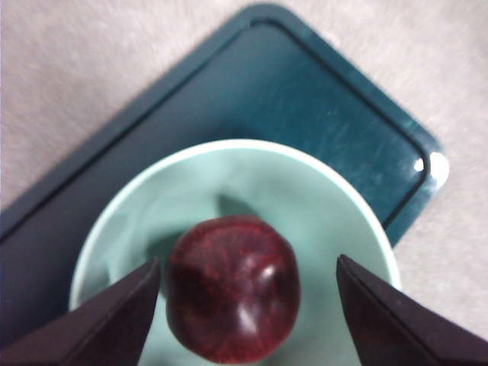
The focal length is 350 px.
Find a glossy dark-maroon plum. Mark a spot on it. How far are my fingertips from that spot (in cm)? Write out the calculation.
Where the fingertips would meet: at (252, 266), depth: about 12.3 cm
Glossy dark-maroon plum: at (232, 287), depth: about 12.9 cm
Ahead = object depth - fingertip depth = 12.9 - 12.3 = 0.6 cm
Right of the fingertips: about -0.7 cm
Down from the fingertips: about 0.9 cm
Distance = sqrt(ahead^2 + right^2 + down^2) = sqrt(0.6^2 + (-0.7)^2 + 0.9^2) = 1.3 cm
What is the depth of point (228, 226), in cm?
14.8
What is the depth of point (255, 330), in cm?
12.9
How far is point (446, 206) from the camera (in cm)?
21.3
